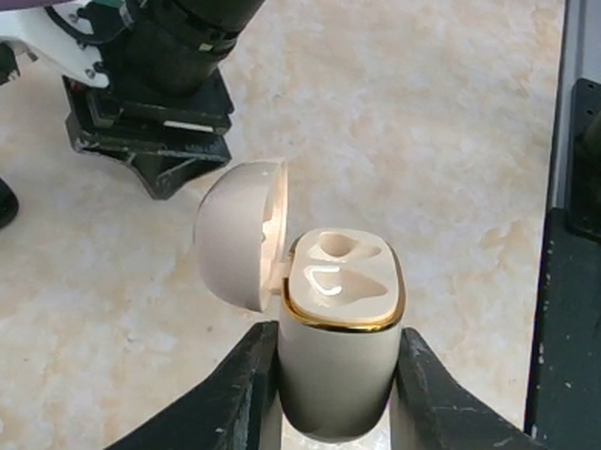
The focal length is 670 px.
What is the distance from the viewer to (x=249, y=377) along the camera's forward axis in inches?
4.25

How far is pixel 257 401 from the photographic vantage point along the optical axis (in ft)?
0.34

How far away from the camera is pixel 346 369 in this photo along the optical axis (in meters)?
0.12

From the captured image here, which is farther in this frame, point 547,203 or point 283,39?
point 283,39

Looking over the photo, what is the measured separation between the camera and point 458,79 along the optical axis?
2.079 ft

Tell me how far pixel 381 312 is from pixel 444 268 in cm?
39.8

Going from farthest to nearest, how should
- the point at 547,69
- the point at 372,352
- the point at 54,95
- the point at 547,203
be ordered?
the point at 547,69, the point at 547,203, the point at 54,95, the point at 372,352

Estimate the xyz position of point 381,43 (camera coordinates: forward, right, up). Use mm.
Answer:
(641, 79, 173)

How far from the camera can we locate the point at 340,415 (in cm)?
11.9

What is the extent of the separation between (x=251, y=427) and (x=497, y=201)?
49.3 cm

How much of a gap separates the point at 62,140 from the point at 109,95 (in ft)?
0.53

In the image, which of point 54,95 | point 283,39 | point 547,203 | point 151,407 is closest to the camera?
point 151,407

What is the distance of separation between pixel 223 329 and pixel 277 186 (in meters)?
0.32

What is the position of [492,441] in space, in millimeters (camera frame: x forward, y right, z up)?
(81, 24, -27)

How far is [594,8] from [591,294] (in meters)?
0.40

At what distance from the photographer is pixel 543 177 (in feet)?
1.90

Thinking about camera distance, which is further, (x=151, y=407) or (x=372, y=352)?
(x=151, y=407)

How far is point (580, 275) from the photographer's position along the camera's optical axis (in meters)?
0.52

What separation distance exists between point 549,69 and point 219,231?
0.63 meters

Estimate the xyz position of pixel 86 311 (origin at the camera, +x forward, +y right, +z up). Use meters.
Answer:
(0.428, -0.136, -0.055)

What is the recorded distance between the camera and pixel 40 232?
45.5 cm

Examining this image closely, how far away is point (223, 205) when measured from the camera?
0.12 metres

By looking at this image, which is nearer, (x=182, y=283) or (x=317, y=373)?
(x=317, y=373)
